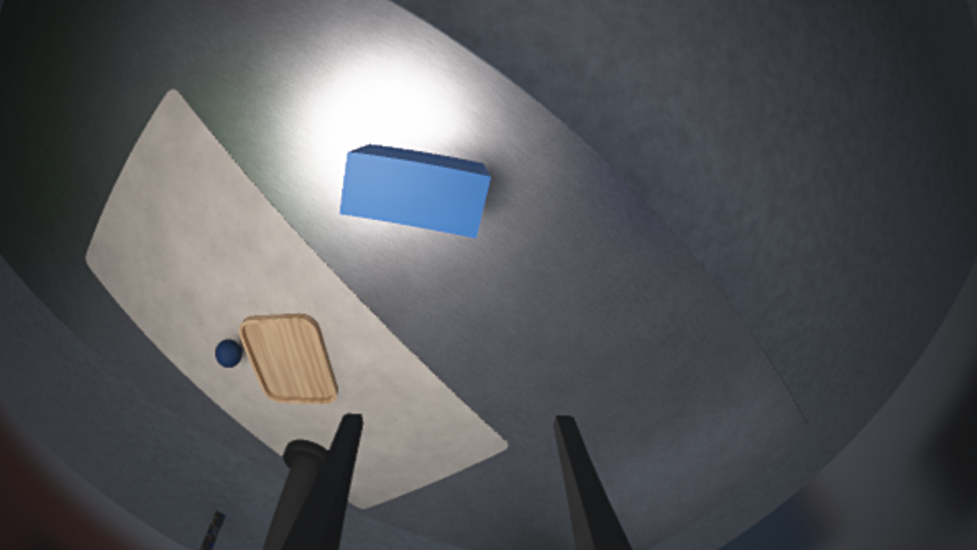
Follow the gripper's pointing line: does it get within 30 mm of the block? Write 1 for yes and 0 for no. 0
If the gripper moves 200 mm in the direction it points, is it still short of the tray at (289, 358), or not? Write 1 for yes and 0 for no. 1
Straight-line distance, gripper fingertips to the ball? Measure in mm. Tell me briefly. Roughly 446 mm.
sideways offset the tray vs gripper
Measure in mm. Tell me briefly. My estimate is 231 mm left.
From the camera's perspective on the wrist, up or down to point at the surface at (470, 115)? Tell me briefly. Needs to go up.
